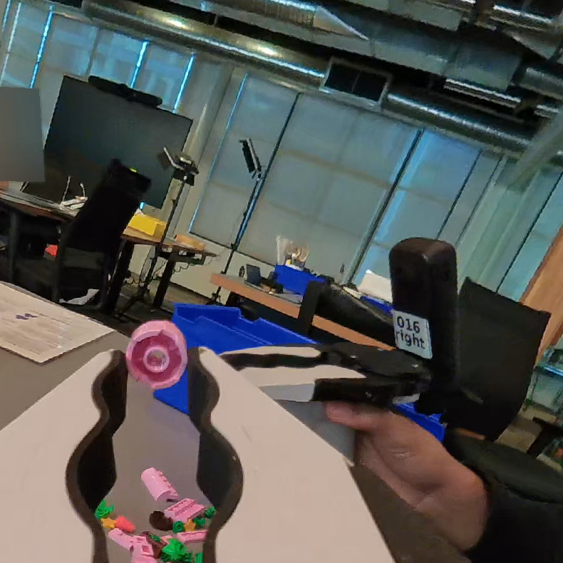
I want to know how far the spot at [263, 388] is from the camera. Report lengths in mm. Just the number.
347
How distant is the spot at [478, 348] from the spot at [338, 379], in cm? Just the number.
218
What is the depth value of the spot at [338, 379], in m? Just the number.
0.37
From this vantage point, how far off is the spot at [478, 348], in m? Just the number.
2.42
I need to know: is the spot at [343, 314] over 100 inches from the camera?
nope
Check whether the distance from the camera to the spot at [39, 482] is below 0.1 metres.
yep
